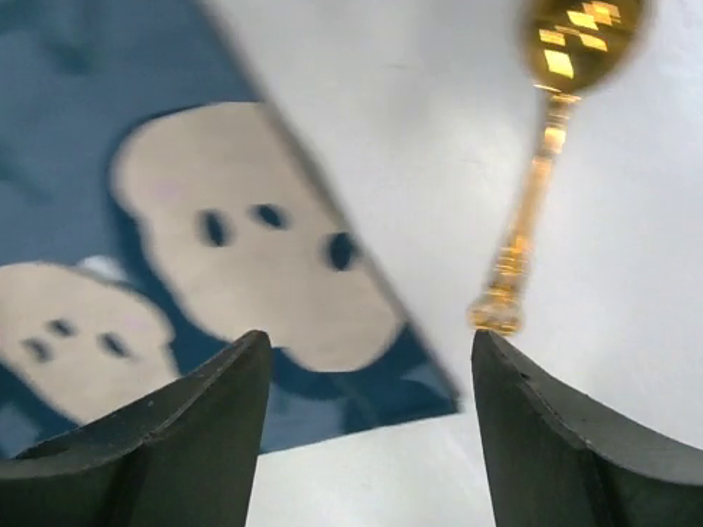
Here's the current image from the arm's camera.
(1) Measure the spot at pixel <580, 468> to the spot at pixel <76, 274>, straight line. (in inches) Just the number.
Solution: 10.9
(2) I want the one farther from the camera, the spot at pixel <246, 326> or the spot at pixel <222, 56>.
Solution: spot at pixel <246, 326>
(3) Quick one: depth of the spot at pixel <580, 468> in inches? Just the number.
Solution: 2.6
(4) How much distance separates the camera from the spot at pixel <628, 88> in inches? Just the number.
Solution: 6.7
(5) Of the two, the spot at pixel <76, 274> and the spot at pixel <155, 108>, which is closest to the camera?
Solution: spot at pixel <155, 108>
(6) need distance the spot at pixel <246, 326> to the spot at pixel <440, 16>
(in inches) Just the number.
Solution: 6.6
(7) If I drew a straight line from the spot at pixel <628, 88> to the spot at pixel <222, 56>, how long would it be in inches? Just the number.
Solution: 5.4
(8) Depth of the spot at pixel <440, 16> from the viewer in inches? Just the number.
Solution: 6.9
